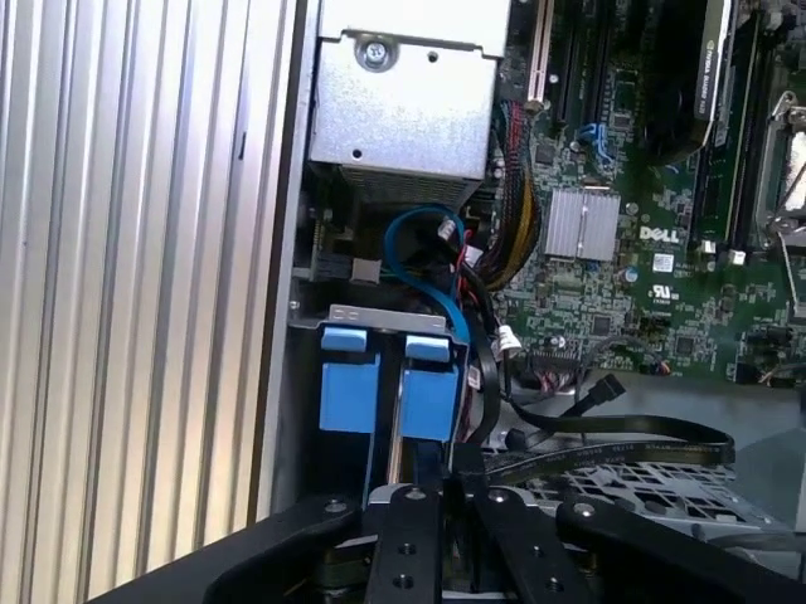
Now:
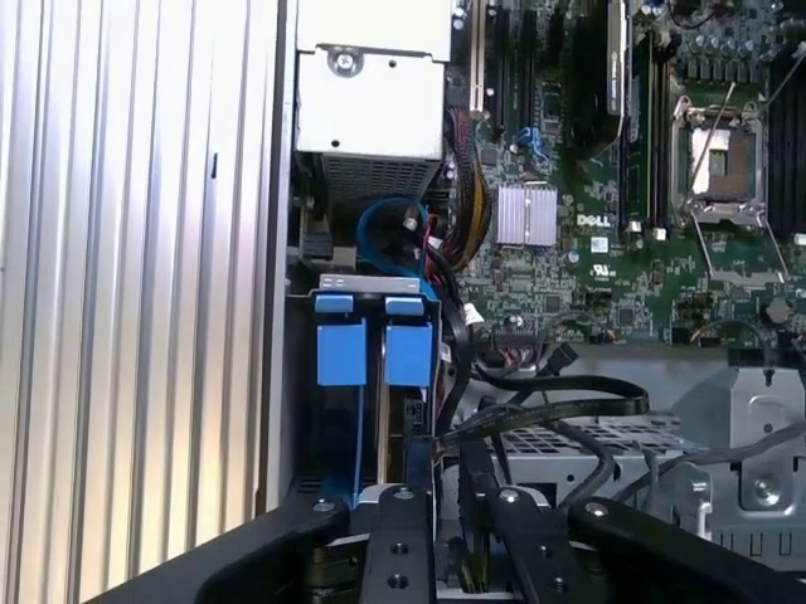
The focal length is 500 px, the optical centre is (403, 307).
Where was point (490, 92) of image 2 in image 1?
[553, 79]
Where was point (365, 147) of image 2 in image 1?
[393, 160]
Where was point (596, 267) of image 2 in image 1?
[656, 288]
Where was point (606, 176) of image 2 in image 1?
[680, 184]
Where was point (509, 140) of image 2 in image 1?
[570, 135]
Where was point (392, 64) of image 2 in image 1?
[432, 58]
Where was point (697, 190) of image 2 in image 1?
[789, 207]
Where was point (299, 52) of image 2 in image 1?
[320, 39]
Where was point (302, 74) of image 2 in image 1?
[323, 67]
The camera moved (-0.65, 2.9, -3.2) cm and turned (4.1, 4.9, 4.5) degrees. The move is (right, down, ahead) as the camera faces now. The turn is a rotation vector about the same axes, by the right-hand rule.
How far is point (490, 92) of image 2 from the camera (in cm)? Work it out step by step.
In image 1: (553, 79)
Lens distortion: small
With the camera's turn undone = (553, 79) rotated by (-4.1, -4.9, -4.5) degrees = (488, 116)
Disparity in y = 116 - 92 = 24 px
Pixels from centre = 116 - 307 = -191 px
Depth = (focal length * move down - pixels from centre * move ahead) / disparity = (500 * 2.9 - (-191) * (-3.2)) / 24 = (1450 - 611.2) / 24 = 838.8 / 24 = 34.9 cm
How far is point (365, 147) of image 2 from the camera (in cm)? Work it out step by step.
In image 1: (393, 160)
Lens distortion: small
With the camera's turn undone = (393, 160) rotated by (-4.1, -4.9, -4.5) degrees = (341, 200)
Disparity in y = 200 - 147 = 53 px
Pixels from centre = 200 - 307 = -107 px
Depth = (focal length * move down - pixels from centre * move ahead) / disparity = (500 * 2.9 - (-107) * (-3.2)) / 53 = (1450 - 342.4) / 53 = 1107.6 / 53 = 20.9 cm
